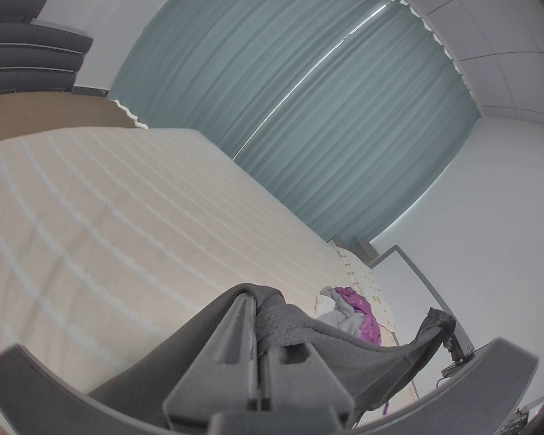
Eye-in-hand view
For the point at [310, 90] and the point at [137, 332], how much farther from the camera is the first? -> 1028 millimeters
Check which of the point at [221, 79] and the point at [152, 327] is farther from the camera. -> The point at [221, 79]
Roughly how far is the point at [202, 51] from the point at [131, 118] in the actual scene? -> 993 millimeters
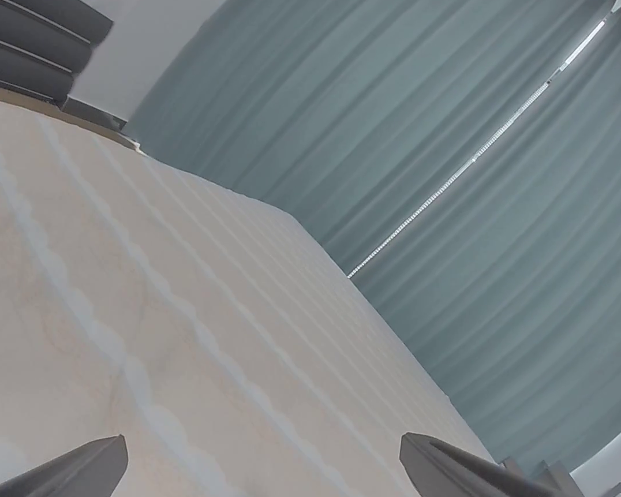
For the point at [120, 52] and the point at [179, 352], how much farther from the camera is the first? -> 1153 millimeters
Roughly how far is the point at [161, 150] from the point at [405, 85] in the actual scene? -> 1360 millimeters
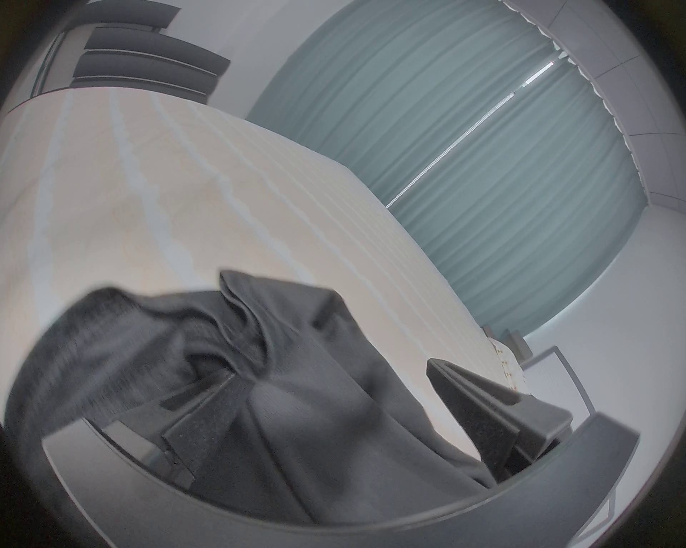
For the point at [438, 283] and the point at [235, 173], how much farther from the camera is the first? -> 527 millimeters
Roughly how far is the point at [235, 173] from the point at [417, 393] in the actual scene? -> 305 millimeters
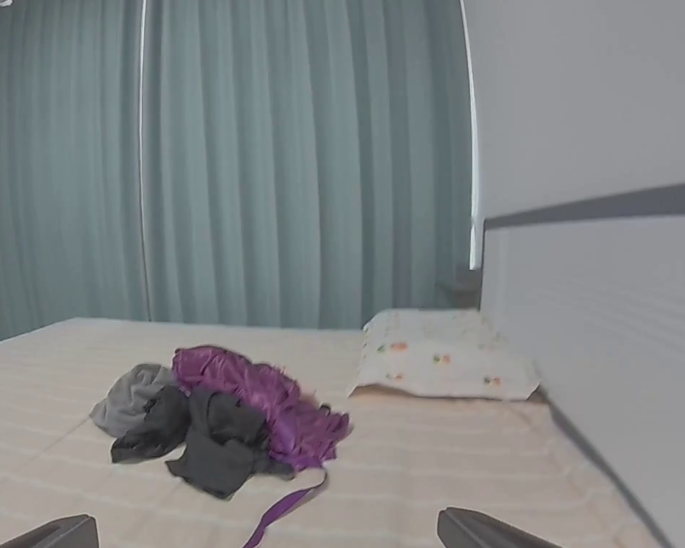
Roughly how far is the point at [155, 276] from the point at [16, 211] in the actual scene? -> 1276 millimeters
